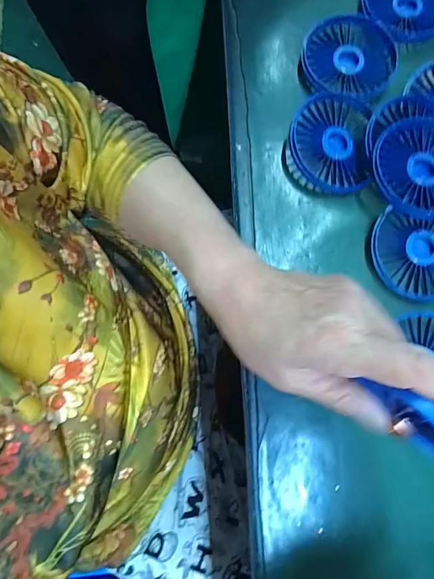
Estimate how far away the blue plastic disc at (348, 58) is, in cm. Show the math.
Endpoints: (300, 58), (397, 58)
Actual size ≈ 9.3 cm
Size in the image = 397 − 300 = 97 px
Focal length ≈ 380 px
Depth = focal length × actual size / size in the image = 380 × 9.3 / 97 = 36.4 cm
